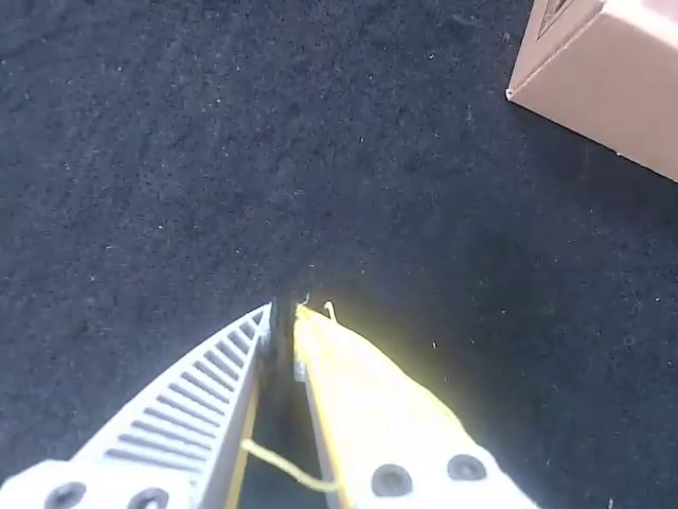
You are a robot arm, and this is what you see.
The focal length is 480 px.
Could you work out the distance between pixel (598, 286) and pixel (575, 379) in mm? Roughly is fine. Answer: 34
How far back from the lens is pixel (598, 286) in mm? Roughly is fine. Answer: 173
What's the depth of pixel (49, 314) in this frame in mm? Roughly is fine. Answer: 139
